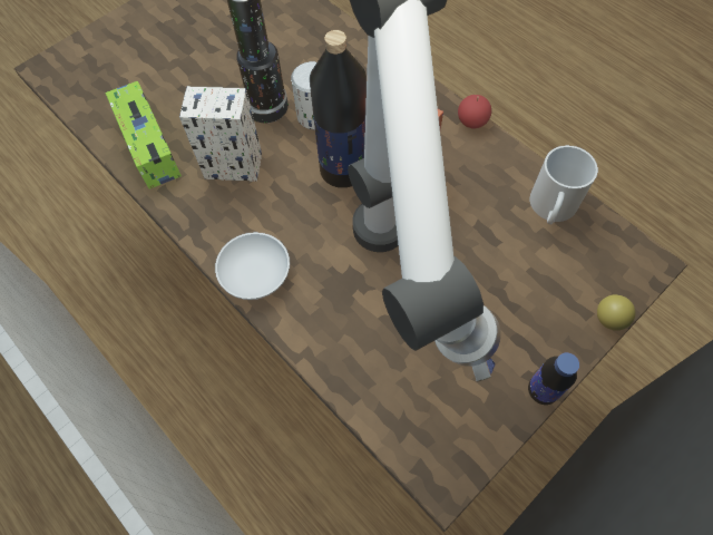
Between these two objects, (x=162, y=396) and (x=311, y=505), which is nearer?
(x=311, y=505)

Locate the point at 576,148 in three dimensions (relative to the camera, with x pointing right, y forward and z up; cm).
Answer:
(37.0, 103.1, 20.0)

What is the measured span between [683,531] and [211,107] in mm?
850

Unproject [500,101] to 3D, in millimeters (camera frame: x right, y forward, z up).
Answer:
(490, 2083, 562)

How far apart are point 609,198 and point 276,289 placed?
1.305m

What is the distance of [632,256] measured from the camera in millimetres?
1054

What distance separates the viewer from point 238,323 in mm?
1732

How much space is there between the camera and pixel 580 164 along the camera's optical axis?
1.053 m

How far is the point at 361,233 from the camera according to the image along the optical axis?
3.422 ft

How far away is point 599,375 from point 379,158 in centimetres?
110.1

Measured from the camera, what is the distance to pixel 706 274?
1.777 metres

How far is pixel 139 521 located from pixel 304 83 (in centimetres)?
75.1

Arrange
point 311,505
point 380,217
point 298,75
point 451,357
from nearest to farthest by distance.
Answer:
point 451,357, point 380,217, point 298,75, point 311,505

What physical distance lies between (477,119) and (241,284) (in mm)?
530

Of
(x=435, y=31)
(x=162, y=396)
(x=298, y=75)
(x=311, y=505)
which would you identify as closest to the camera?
(x=298, y=75)

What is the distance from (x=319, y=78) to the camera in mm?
914

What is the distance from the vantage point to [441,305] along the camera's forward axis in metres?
0.601

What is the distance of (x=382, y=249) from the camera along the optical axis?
1.051 metres

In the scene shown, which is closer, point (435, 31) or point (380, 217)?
point (380, 217)

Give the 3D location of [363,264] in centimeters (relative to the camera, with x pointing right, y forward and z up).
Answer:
(1.2, 105.5, 0.5)

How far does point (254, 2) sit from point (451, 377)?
669 millimetres

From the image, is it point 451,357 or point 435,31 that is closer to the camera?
point 451,357

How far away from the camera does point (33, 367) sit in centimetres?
82.2
